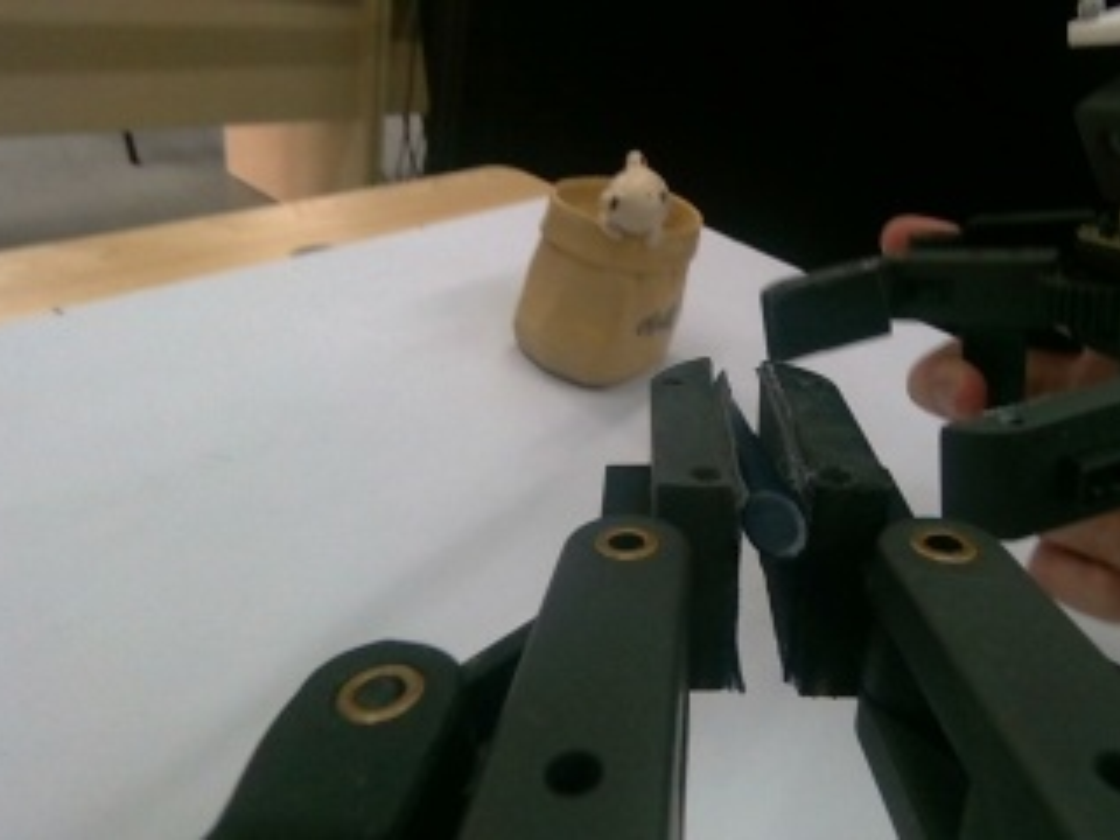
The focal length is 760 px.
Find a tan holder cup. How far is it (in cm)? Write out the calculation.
Position in the image: (603, 288)
Endpoints: (529, 263), (681, 305)
Apparent span = sqrt((681 - 529)**2 + (305 - 263)**2) = 158 px
True span ~ 7.4 cm
Depth = focal length * true span / apparent span = 760 * 7.4 / 158 = 35.6 cm
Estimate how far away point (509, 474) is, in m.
0.30
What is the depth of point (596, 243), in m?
0.33
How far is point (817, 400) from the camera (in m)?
0.10
